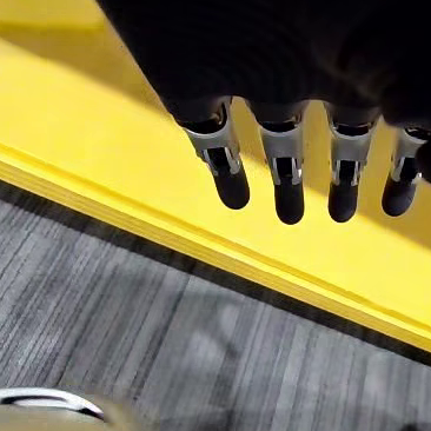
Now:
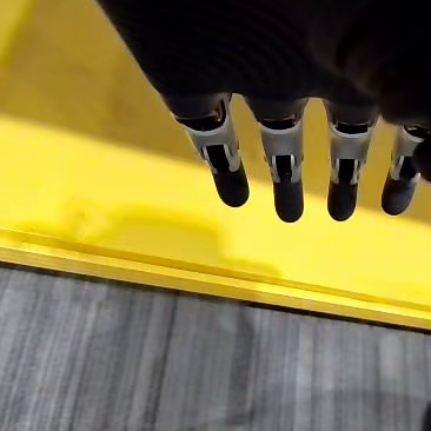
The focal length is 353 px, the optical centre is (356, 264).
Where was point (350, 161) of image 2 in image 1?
on the gripper
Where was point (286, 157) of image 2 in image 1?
on the gripper
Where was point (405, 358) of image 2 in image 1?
[389, 378]
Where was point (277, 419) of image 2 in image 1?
[258, 410]
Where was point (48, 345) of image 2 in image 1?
[59, 293]
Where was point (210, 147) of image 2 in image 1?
on the gripper
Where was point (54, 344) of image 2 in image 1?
[65, 293]
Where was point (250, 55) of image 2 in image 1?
on the gripper
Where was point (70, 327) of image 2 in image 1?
[83, 281]
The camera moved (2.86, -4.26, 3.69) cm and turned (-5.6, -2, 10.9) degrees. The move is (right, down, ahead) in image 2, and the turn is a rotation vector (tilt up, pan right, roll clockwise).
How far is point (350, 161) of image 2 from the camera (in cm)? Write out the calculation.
In image 1: it moves with the camera, so can't triangulate
Depth ≈ 15.0 cm
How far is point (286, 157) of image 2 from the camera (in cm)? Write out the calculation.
In image 1: it moves with the camera, so can't triangulate
Depth ≈ 14.6 cm
